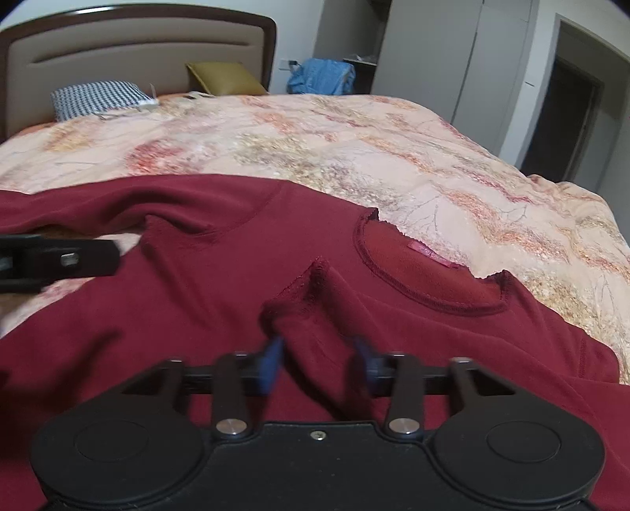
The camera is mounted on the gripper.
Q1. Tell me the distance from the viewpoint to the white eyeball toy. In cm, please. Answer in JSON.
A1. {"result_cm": null}

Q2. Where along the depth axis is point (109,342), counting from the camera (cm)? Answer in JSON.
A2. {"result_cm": 14.6}

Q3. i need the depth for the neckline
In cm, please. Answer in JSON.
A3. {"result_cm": 25.3}

